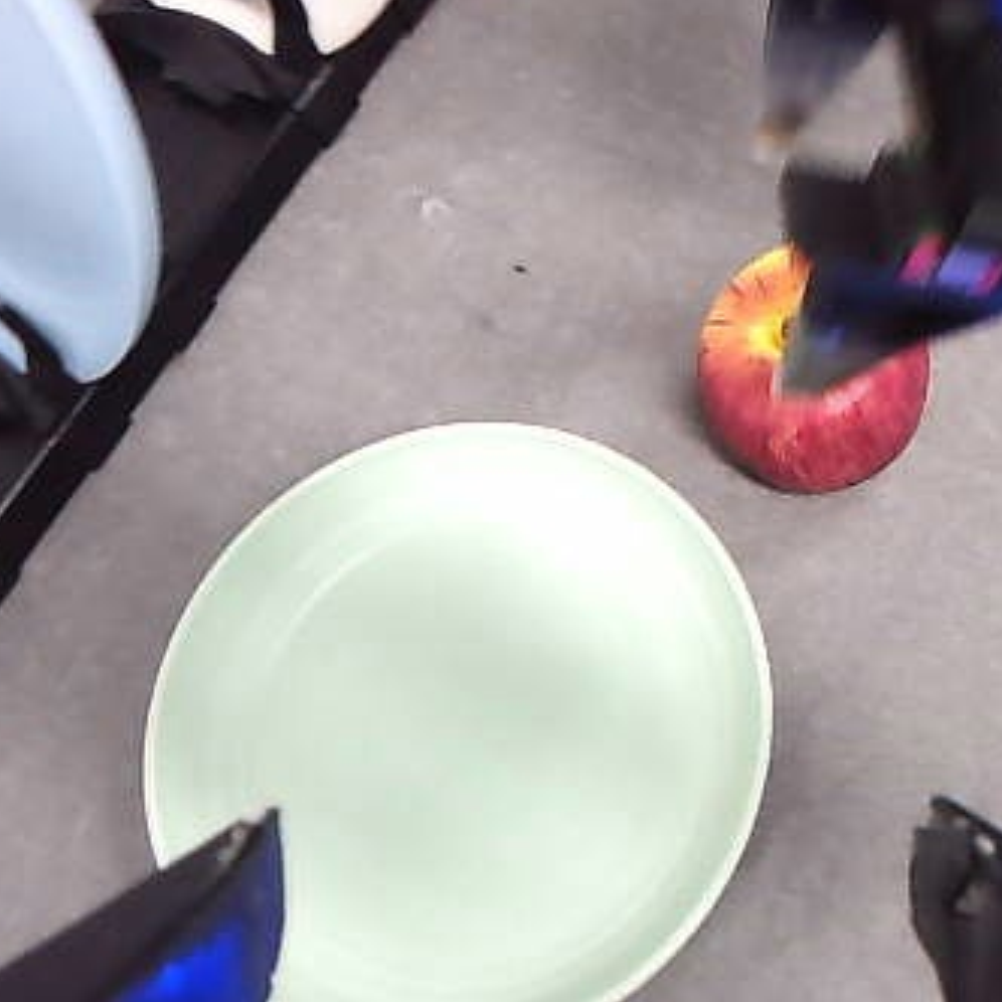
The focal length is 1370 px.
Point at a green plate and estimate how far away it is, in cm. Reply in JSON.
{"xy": [475, 653], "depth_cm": 44.7}
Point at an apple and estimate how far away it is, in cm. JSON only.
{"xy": [804, 442], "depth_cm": 39.8}
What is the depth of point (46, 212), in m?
0.46
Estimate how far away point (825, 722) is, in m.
0.42
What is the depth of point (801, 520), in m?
0.44
